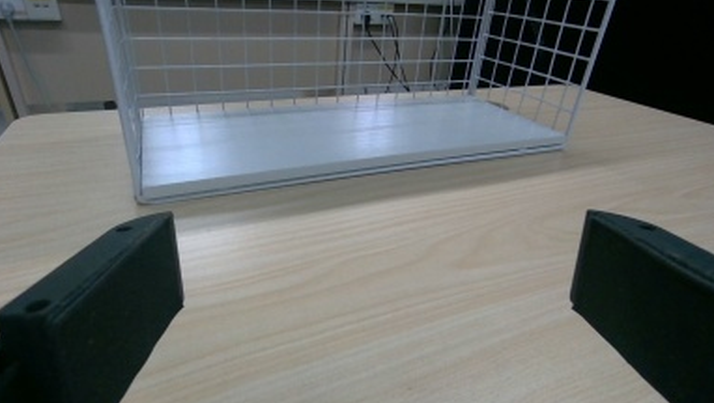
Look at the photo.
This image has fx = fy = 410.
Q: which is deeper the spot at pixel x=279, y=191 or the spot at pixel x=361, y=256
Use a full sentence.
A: Of the spot at pixel x=279, y=191 and the spot at pixel x=361, y=256, the one sitting further away is the spot at pixel x=279, y=191.
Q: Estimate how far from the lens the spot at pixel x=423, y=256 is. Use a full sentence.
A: From the viewpoint of this photo, the spot at pixel x=423, y=256 is 24.2 cm away.
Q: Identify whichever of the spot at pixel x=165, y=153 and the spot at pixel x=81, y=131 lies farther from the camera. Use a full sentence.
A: Of the two, the spot at pixel x=165, y=153 and the spot at pixel x=81, y=131, the farther is the spot at pixel x=81, y=131.
